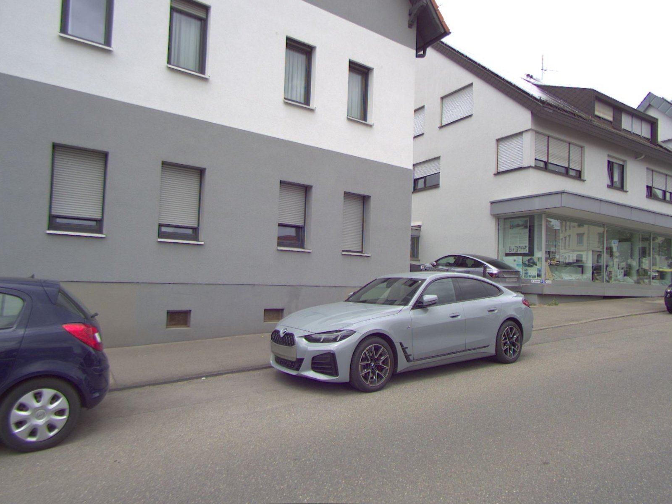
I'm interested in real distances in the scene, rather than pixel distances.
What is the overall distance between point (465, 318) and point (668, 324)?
7.37 m

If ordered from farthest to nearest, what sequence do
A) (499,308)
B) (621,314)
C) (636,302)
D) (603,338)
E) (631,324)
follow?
(636,302)
(621,314)
(631,324)
(603,338)
(499,308)

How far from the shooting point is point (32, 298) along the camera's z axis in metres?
3.54

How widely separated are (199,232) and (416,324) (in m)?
4.87

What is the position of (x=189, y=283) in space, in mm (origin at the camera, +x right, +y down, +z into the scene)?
(-2934, 609, 8097)

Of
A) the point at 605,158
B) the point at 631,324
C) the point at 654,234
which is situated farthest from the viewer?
the point at 654,234

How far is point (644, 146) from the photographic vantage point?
20.1 m

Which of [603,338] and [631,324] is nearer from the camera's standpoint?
[603,338]

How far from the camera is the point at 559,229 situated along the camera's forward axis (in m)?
17.3

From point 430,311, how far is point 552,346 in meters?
3.37

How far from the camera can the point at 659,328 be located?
9.85 meters

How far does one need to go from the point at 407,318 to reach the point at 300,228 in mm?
4884

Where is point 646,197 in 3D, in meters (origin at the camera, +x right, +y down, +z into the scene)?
(15.22, -2.58, 21.15)

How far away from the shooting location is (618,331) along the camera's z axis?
370 inches

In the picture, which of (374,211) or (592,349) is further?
(374,211)

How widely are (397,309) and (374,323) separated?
1.49ft

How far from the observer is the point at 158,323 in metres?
7.71

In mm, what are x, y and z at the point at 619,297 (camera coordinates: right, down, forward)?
(10757, 1684, 16320)

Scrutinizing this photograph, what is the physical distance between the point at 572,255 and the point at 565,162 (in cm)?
542

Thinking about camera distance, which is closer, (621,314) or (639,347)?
(639,347)

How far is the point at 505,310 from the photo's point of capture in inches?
269

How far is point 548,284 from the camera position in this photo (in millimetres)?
15914

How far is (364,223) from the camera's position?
10777mm
